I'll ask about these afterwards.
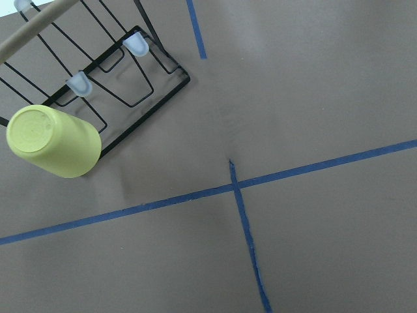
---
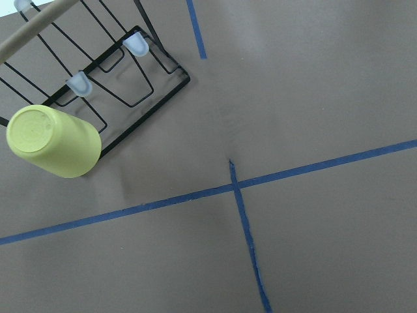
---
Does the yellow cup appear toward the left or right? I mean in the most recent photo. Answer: left
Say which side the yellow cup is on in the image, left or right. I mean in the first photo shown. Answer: left
